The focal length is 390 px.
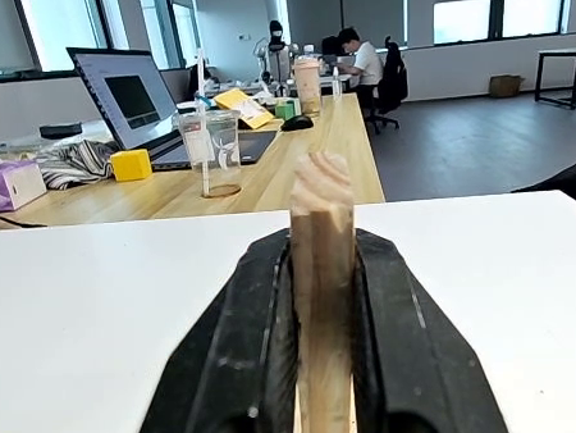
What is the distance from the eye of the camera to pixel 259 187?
60.1 centimetres

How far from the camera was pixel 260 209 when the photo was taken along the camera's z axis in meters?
0.509

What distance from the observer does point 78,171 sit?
0.766 meters

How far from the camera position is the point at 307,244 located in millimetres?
76

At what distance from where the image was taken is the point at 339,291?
0.079m

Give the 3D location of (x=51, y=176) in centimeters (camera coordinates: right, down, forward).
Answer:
(-42.5, -7.2, 73.9)

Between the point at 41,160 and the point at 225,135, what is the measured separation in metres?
0.394

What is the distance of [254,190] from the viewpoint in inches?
23.24

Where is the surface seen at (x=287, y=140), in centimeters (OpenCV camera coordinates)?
(0.0, -17.9, 92.2)

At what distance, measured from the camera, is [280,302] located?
0.224 ft

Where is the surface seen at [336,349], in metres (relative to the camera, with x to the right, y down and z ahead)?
(0.011, 0.029, 0.084)

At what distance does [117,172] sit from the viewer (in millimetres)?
729

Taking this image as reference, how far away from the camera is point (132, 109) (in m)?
0.897

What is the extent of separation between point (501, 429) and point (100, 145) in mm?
888

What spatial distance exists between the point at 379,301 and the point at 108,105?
0.858 meters
